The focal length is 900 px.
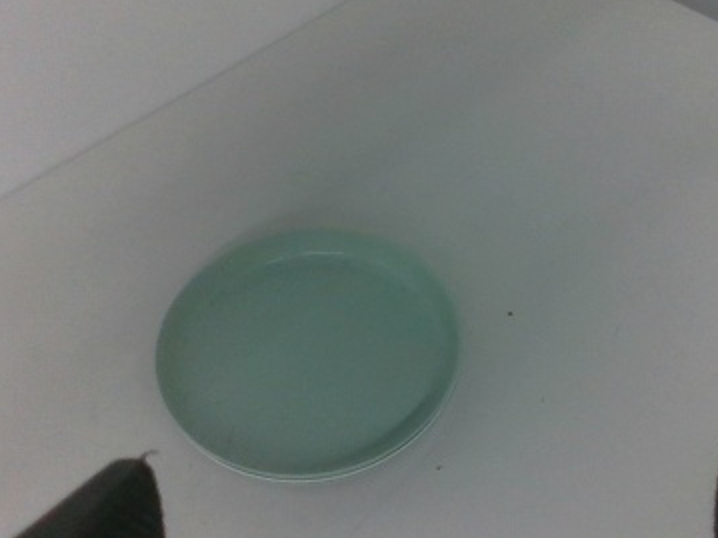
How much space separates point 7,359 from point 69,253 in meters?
0.096

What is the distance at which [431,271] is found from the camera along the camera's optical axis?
0.629 meters

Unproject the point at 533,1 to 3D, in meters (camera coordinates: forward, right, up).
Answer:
(0.835, 0.160, 0.247)

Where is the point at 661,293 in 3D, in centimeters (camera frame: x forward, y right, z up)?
(60.8, 20.6, -1.6)

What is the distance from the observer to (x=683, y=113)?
2.358 feet

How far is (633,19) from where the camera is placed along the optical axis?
0.804 metres

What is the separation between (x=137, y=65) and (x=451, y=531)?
0.443m

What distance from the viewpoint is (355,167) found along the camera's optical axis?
715mm

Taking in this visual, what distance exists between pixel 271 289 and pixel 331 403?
0.106 m

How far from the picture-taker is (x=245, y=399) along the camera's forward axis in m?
0.580

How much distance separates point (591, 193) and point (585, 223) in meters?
0.032

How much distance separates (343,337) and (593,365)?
165 mm

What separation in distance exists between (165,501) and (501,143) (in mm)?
373

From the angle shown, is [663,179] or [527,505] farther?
[663,179]

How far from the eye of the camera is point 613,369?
572 millimetres

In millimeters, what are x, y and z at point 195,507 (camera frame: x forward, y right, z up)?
(533, -95, -139)

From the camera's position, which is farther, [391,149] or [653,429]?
[391,149]

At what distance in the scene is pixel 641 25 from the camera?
2.615 feet

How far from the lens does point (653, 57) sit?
767 mm

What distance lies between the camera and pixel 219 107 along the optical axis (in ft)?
2.543

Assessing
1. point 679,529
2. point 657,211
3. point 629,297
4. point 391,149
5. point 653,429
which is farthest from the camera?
point 391,149

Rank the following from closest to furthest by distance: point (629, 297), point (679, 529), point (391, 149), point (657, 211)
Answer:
point (679, 529) → point (629, 297) → point (657, 211) → point (391, 149)

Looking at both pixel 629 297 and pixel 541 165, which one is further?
pixel 541 165
